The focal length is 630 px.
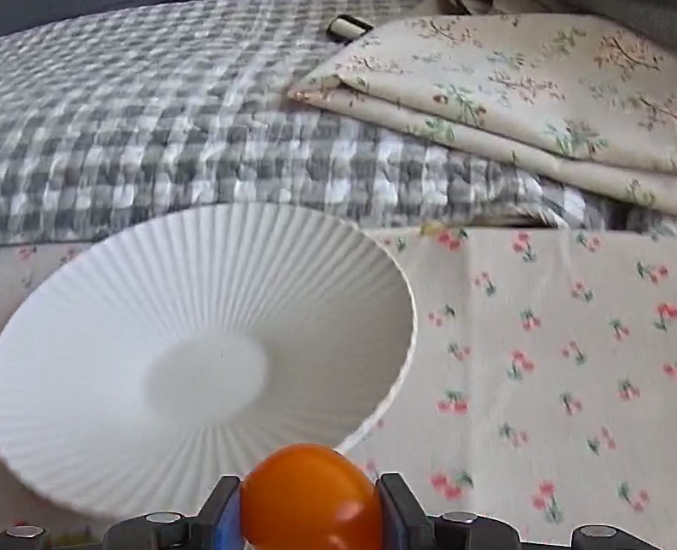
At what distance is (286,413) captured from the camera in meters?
0.284

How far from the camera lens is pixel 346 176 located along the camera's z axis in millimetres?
411

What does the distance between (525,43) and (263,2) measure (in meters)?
0.402

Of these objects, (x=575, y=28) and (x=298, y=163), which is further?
(x=575, y=28)

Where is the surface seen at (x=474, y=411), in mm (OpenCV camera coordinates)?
(65, 64, 291)

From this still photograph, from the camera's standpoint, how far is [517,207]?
0.366 metres

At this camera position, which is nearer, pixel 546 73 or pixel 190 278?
pixel 190 278

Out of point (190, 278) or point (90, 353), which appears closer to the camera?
point (90, 353)

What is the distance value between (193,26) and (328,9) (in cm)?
16.6

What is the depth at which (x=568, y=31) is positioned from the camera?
503 millimetres

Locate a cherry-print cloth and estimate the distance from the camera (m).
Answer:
(608, 361), 0.299 m

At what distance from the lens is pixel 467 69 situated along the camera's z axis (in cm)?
47.2

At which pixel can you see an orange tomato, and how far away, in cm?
[312, 512], 12.2 cm

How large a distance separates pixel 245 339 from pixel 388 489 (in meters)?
0.226

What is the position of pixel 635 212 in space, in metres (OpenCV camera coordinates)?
(0.193, -0.044, 0.382)

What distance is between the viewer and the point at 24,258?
1.432 ft

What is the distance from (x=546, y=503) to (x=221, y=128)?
337 millimetres

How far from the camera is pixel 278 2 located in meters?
0.777

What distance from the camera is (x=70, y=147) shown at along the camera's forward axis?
0.460 metres
